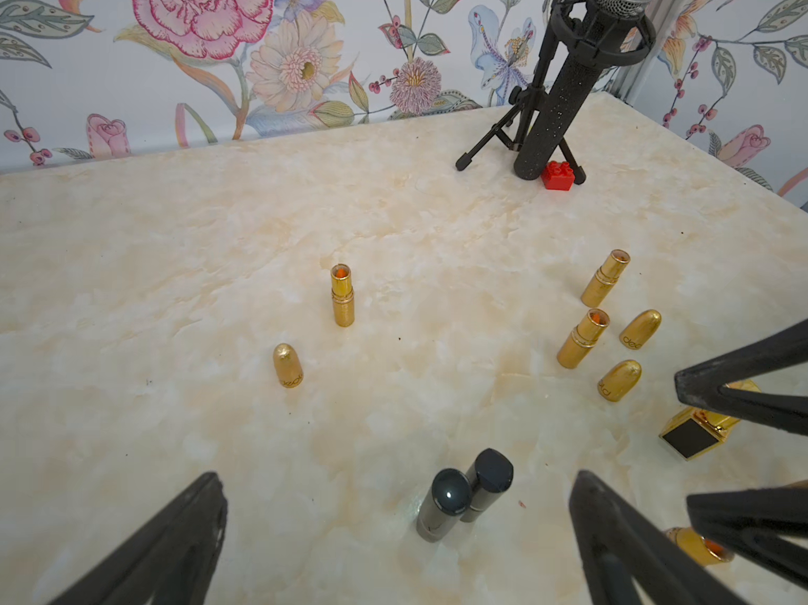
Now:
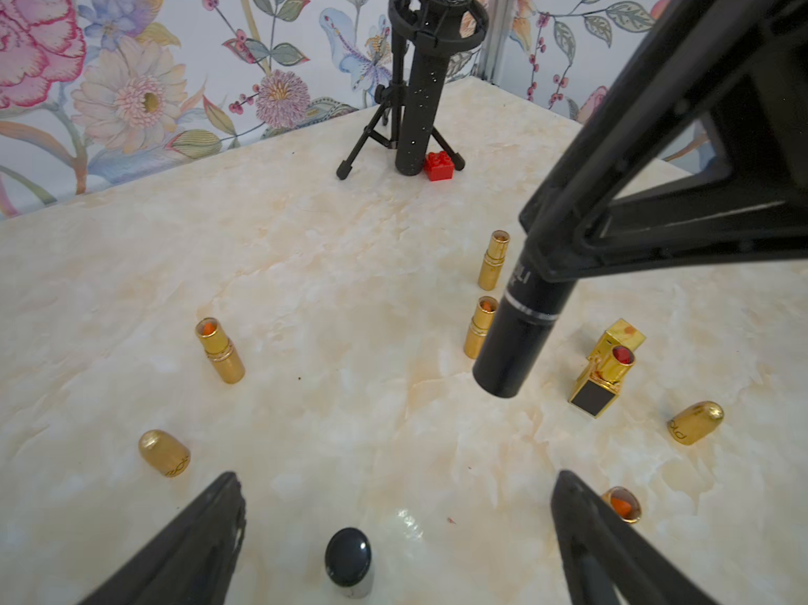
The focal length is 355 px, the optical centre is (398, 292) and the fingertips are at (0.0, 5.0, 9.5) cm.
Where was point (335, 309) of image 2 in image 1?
[439, 287]
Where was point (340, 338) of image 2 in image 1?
[440, 314]
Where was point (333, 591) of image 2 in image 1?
[410, 524]
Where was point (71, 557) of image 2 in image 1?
[208, 423]
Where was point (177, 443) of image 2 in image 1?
[298, 361]
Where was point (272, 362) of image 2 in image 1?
[377, 318]
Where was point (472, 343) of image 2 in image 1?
[570, 352]
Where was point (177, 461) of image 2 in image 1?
[294, 376]
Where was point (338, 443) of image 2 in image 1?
[427, 403]
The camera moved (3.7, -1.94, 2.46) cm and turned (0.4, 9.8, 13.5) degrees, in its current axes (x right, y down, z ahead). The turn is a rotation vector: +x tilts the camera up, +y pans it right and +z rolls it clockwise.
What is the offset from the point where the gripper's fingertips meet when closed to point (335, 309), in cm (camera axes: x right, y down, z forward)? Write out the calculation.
In image 1: (439, 287)
Lens distortion: small
With the camera's turn undone = (439, 287) rotated by (-0.4, -9.8, -13.5) degrees = (377, 287)
Parallax in x = 377 − 335 = 42 px
Pixels from centre = 377 − 398 = -21 px
Depth = (focal length × move right − pixels from centre × move ahead) / parallax = (355 × 3.7 − (-21) × 2.46) / 42 = (1313.5 − (-51.66)) / 42 = 1365.16 / 42 = 32.5 cm
Right of the camera ≈ -5.8 cm
Down from the camera ≈ 1.4 cm
From the fingertips = (right, down, depth) − fingertips = (-5.8, 1.4, 32.5) − (0.0, 5.0, 9.5) = (-5.8, -3.6, 23.0) cm
If I closed now, would that point be between the fingertips? no
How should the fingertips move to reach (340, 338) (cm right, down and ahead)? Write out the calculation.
In image 1: (440, 314)
Lens distortion: small
With the camera's turn undone = (440, 314) rotated by (-0.4, -9.8, -13.5) degrees = (384, 313)
Parallax in x = 384 − 340 = 44 px
Pixels from centre = 384 − 398 = -14 px
Depth = (focal length × move right − pixels from centre × move ahead) / parallax = (355 × 3.7 − (-14) × 2.46) / 44 = (1313.5 − (-34.44)) / 44 = 1347.94 / 44 = 30.6 cm
Right of the camera ≈ -5.0 cm
Down from the camera ≈ 3.7 cm
From the fingertips = (right, down, depth) − fingertips = (-5.0, 3.7, 30.6) − (0.0, 5.0, 9.5) = (-5.0, -1.3, 21.1) cm
If I closed now, would that point be between the fingertips? no
